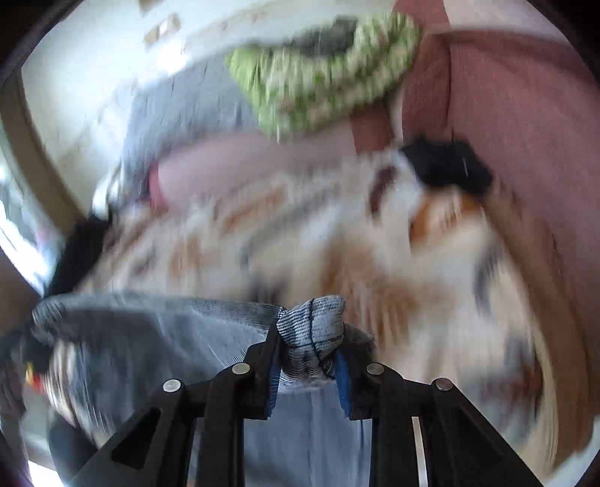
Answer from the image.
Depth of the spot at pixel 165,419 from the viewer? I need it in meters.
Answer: 0.046 meters.
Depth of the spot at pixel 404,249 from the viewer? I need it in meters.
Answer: 0.300 meters.
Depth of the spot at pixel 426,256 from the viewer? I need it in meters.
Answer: 0.280 meters.
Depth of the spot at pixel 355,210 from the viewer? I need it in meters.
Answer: 0.378 meters.
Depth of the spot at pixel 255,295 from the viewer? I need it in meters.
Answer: 0.324 meters.
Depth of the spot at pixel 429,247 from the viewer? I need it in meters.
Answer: 0.286 meters.
